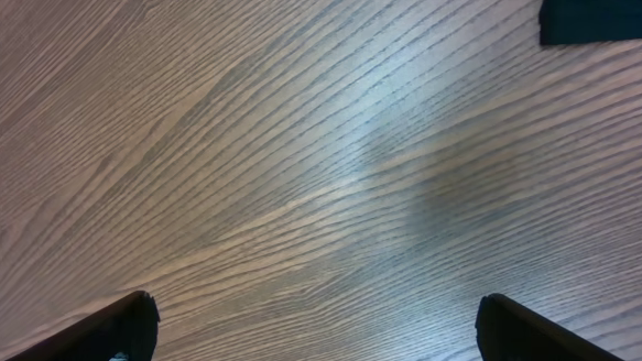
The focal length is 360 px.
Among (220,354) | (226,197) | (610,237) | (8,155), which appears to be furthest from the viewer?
(8,155)

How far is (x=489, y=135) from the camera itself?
0.823ft

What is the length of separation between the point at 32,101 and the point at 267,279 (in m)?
0.300

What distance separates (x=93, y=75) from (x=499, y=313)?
1.244ft

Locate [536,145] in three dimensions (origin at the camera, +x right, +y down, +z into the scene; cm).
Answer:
(14.7, -2.4, 24.4)

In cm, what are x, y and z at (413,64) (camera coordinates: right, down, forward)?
(6.6, -8.3, 25.6)

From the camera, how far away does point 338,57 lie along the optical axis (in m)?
0.269

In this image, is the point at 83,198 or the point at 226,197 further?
the point at 83,198

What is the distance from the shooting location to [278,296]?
32.0 cm

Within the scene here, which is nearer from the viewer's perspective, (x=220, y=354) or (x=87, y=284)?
(x=220, y=354)

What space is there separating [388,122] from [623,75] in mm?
148

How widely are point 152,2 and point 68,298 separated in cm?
33.0

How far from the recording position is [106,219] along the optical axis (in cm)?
35.8

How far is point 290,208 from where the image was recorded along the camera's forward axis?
0.989 ft

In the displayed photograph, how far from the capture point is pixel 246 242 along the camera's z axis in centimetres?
31.9

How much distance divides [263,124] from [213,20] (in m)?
0.095

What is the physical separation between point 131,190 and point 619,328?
0.414 m

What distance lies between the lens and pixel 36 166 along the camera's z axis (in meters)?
0.370

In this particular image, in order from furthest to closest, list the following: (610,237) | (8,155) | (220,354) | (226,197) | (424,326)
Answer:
1. (8,155)
2. (220,354)
3. (226,197)
4. (424,326)
5. (610,237)

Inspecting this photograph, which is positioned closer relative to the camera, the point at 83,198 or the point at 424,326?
the point at 424,326

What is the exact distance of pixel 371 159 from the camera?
0.905 feet

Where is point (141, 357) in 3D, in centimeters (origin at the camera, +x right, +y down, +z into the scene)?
(-4.4, 4.4, 8.7)

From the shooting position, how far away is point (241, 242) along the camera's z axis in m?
0.320
